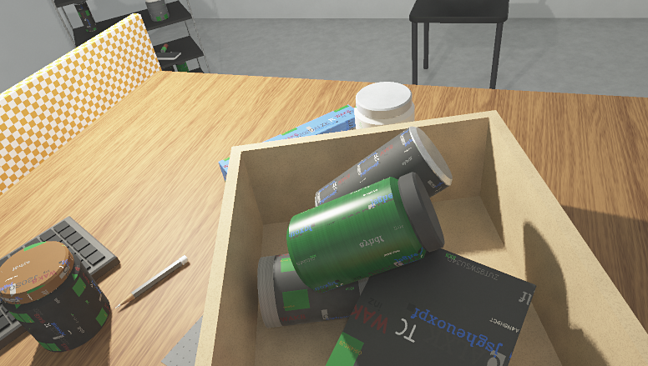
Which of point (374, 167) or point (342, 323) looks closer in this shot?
point (374, 167)

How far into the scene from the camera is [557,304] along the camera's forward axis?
1.300 feet

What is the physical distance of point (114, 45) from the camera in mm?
887

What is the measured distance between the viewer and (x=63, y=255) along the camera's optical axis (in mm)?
454

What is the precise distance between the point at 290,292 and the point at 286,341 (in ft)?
0.21

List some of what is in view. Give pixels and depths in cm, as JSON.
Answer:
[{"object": "pencil", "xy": [154, 280], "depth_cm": 53.5}, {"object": "jar", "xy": [364, 233], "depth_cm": 35.5}]

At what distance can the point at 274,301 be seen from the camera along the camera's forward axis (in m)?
0.43

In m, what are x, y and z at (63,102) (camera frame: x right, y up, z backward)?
(-0.450, 0.140, -0.800)

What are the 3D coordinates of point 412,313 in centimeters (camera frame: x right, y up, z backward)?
(7.3, -10.8, -38.1)

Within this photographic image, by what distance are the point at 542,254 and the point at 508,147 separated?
0.11 m

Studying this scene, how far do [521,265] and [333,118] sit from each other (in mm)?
333

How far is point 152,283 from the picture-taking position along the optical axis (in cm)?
53.3

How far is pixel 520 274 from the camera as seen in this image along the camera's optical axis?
1.555 ft

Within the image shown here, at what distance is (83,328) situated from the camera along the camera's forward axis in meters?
0.47

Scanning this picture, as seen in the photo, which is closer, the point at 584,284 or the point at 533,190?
the point at 584,284

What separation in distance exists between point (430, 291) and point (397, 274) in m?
0.03

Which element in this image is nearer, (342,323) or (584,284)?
(584,284)

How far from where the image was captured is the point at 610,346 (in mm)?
321
